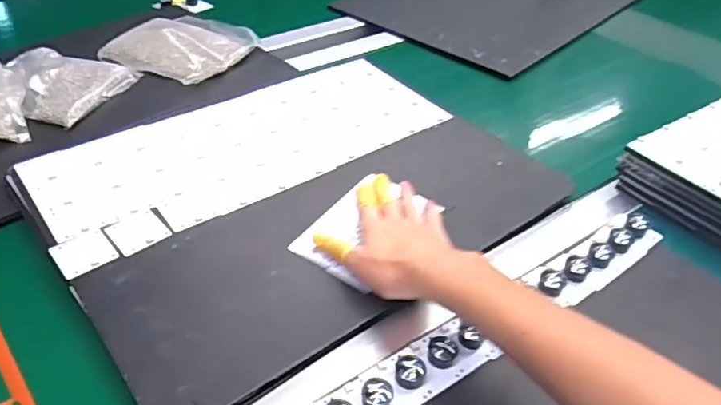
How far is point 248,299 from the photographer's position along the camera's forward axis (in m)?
0.456

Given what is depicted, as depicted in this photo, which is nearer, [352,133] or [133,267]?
[133,267]

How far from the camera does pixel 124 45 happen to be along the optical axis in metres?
0.757

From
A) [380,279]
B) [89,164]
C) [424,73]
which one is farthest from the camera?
[424,73]

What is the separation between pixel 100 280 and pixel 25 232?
12.3cm

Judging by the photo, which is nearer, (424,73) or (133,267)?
(133,267)

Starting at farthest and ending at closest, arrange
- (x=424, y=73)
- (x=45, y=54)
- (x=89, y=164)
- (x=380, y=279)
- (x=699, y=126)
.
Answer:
(x=424, y=73) → (x=45, y=54) → (x=699, y=126) → (x=89, y=164) → (x=380, y=279)

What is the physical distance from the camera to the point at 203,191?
542 mm

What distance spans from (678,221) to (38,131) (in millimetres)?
699

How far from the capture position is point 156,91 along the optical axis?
2.289ft

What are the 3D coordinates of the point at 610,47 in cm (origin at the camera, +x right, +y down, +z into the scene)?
(37.8, -23.5, 89.2)

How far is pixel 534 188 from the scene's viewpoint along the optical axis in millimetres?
609

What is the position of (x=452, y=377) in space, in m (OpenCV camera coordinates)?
(0.069, 0.135, 0.421)

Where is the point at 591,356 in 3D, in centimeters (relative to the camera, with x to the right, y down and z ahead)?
(12.7, 8.6, 31.3)

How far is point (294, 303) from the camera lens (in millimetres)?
461

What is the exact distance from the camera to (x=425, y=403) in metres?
0.401

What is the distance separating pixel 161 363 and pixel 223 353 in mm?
47

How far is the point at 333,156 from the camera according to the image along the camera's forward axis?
2.022ft

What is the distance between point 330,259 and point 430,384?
0.453 feet

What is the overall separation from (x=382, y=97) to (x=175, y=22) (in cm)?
33.4

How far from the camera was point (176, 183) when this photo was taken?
548 mm

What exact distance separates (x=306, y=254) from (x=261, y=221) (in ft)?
0.188

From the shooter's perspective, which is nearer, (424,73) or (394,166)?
(394,166)
